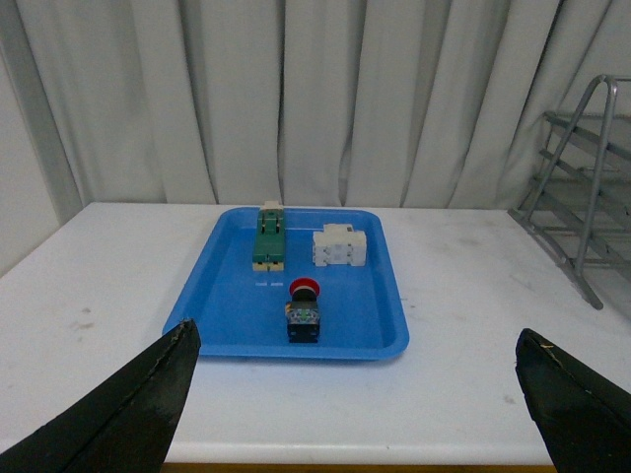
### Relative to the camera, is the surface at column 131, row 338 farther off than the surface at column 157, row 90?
No

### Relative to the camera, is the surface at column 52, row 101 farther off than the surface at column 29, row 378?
Yes

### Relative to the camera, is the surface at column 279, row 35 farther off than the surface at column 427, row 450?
Yes

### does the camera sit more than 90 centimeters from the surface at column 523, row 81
No

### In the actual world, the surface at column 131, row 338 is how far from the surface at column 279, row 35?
46.2 centimeters

